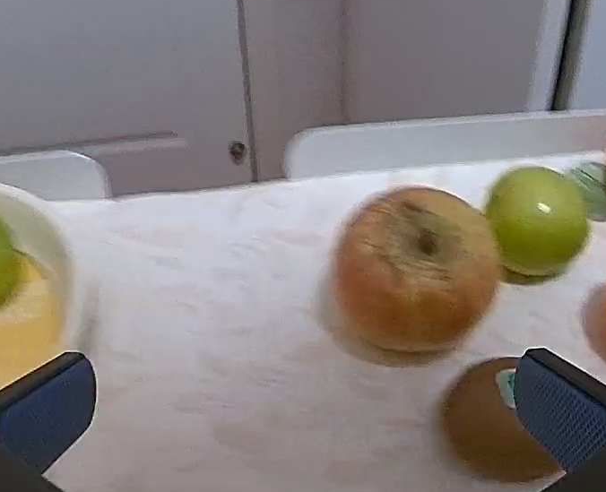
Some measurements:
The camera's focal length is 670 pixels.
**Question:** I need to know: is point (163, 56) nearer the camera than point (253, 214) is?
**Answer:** no

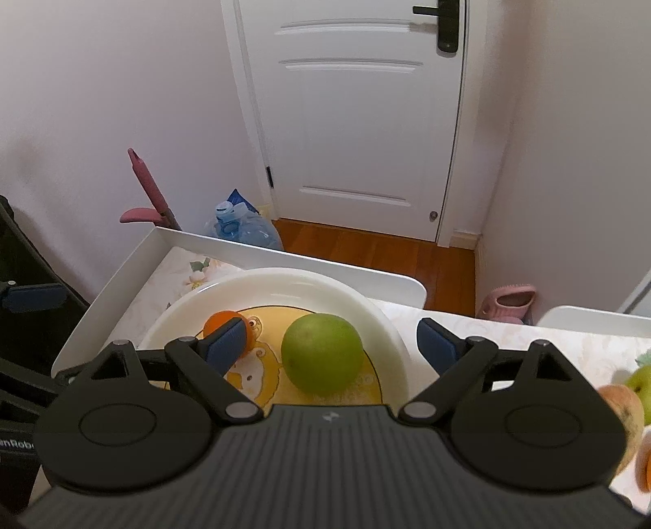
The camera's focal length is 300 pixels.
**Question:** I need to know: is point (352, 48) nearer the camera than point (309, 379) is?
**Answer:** no

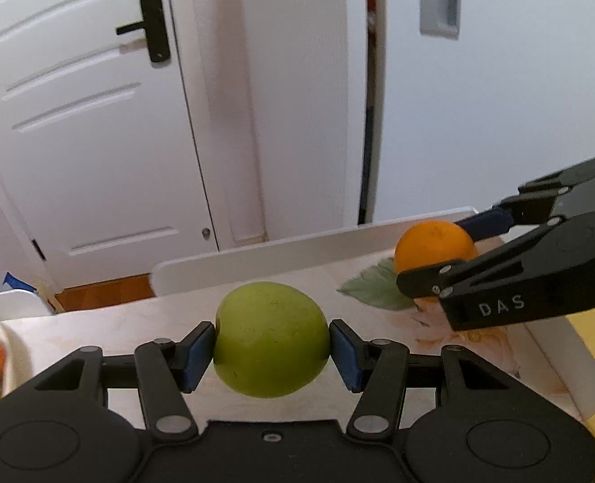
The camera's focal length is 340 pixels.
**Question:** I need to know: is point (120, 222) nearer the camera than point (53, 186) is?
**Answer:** no

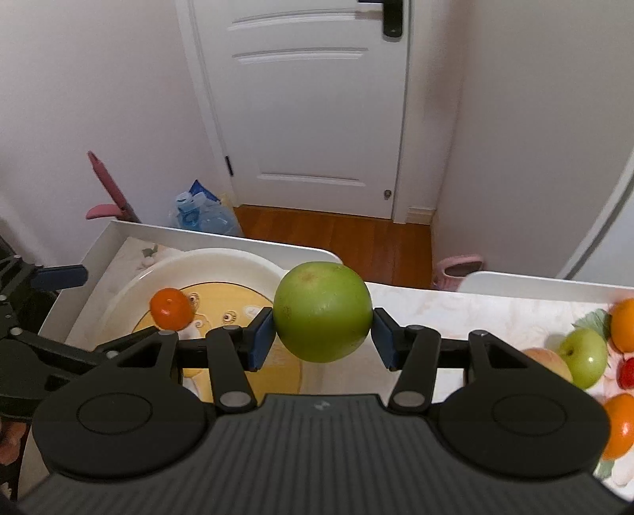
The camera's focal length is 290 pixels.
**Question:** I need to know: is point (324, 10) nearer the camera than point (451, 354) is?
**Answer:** no

